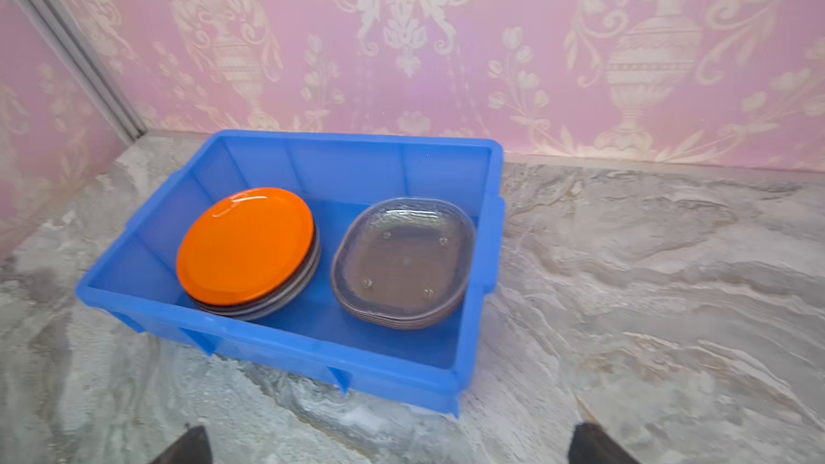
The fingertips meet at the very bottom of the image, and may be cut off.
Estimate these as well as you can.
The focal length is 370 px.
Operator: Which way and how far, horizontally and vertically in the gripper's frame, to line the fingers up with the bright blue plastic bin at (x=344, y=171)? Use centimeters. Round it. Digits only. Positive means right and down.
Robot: (-5, 4)
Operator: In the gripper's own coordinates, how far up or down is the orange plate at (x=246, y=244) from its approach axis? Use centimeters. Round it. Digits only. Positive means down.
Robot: 11
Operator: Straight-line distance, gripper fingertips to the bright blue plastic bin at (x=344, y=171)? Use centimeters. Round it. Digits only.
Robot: 37
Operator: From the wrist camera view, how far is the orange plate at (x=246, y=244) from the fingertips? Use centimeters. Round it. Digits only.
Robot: 38
